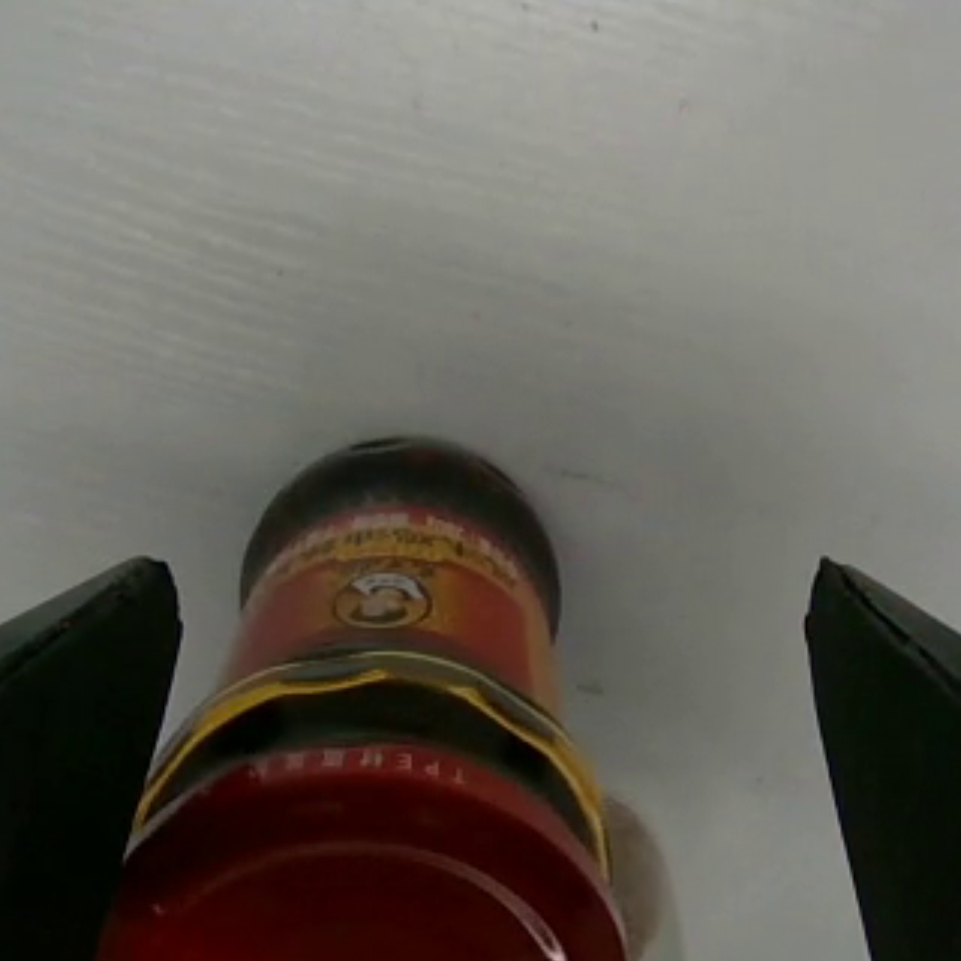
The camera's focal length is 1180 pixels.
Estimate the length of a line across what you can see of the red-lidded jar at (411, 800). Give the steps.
Actual span ≈ 5.7 cm
Edges: (145, 800), (602, 800)
Span in the image = 602 − 145 = 457 px
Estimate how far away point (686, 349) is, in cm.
25.0
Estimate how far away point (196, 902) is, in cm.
12.9
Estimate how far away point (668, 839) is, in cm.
28.9
